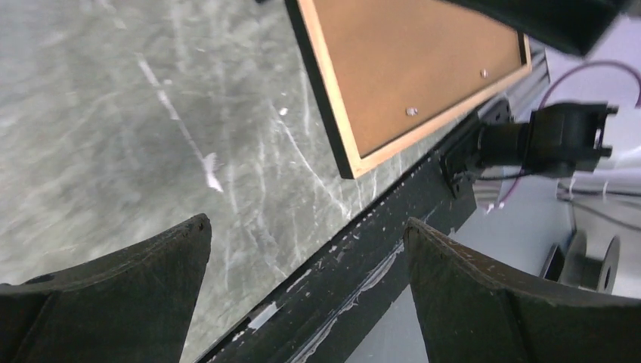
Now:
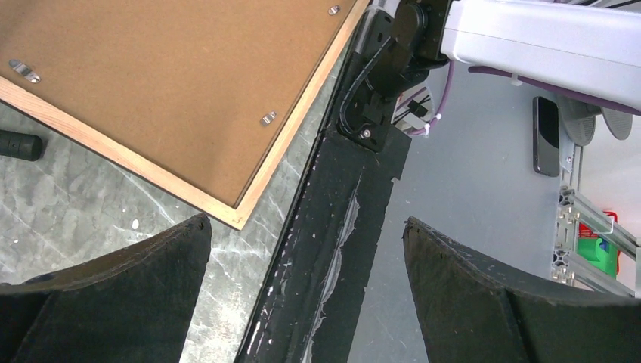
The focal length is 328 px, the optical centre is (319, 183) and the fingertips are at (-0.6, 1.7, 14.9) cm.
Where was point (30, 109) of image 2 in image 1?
out of view
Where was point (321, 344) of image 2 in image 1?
[340, 327]
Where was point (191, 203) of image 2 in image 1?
[338, 128]
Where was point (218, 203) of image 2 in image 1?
[353, 144]
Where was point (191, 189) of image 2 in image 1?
[345, 117]
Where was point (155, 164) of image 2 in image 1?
[336, 79]
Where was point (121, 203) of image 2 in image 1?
[285, 86]
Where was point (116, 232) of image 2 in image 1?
[267, 106]
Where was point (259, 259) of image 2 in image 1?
[340, 216]
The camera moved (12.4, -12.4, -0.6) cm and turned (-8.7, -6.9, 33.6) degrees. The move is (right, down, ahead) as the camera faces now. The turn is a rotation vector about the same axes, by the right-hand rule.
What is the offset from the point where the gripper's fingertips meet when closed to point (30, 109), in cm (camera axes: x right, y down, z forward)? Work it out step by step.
Match in image 1: out of view, so can't triangulate
Depth ~ 25.1 cm
Right of the camera ~ -22.5 cm
Down from the camera ~ -5.8 cm
From the fingertips = (right, down, depth) - fingertips = (-22.5, -5.8, 25.1) - (-0.6, 1.7, 14.9) = (-21.9, -7.5, 10.2) cm
Between the fingers? no
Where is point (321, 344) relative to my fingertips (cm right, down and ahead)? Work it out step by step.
Match in image 1: (340, 327)
Lens distortion: small
Without the rotation = (340, 327) rotated by (8.7, 6.9, -33.6) degrees = (437, 231)
Shift in x = 437 - 321 = 116 px
Pixels from centre = 437 - 319 = 118 px
Depth = (focal length * move right - pixels from centre * move ahead) / shift = (328 * 12.4 - 118 * (-0.6)) / 116 = (4067.2 - (-70.8)) / 116 = 4138 / 116 = 35.7 cm
Right of the camera ~ 0.2 cm
Down from the camera ~ 17.7 cm
From the fingertips = (right, down, depth) - fingertips = (0.2, 17.7, 35.7) - (-0.6, 1.7, 14.9) = (0.8, 16.0, 20.8) cm
Between the fingers? no
